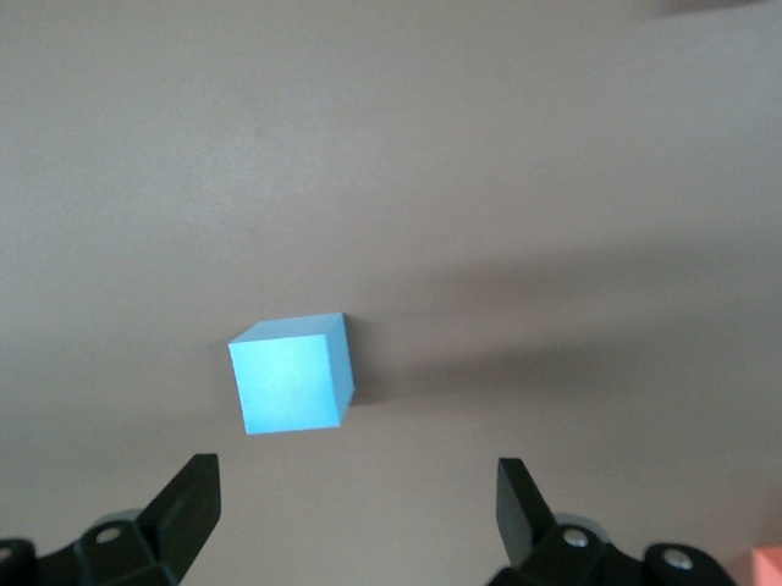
1. How much does the wrist need to advance for the fingertips to be even with the blue block at (291, 363)? A rough figure will do.
Approximately 113 millimeters
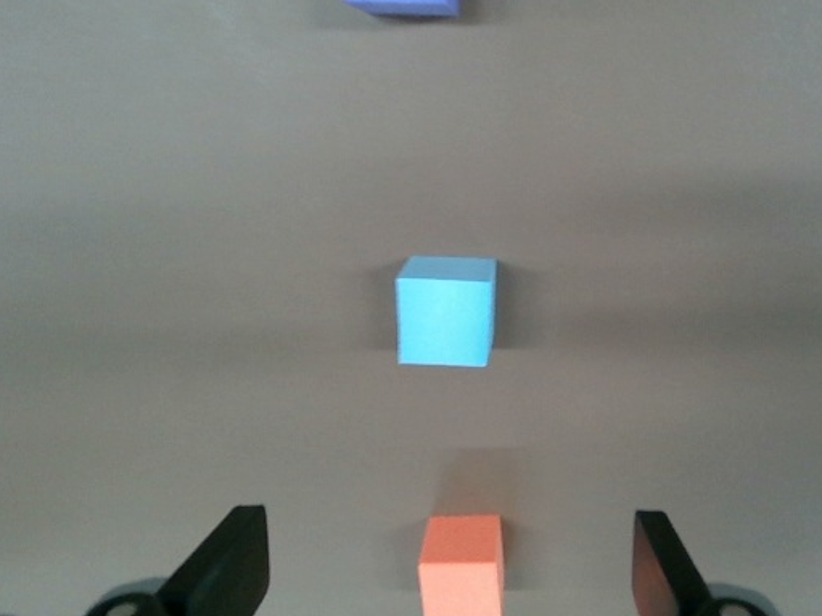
2. How much does the wrist need to advance for the fingertips to be even with the blue block at (446, 293)? A rough figure will do.
Approximately 246 millimeters
